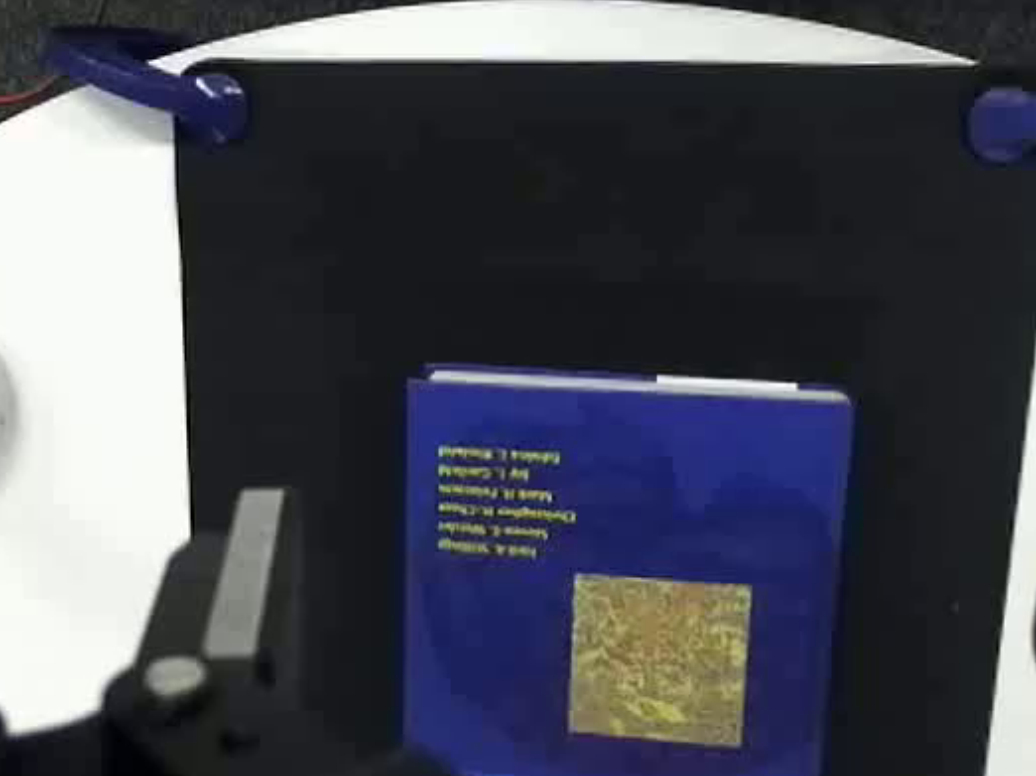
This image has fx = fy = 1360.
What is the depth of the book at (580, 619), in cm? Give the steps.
Real size: about 18.1 cm
Edges: (403, 610), (831, 633)
Size in pixels = sqrt((831 - 403)^2 + (633 - 610)^2) = 429 px
Depth = focal length * real size / size in pixels = 1360 * 18.1 / 429 = 57.4 cm
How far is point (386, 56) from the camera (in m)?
0.585
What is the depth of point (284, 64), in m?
0.595
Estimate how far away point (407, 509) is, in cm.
58.9
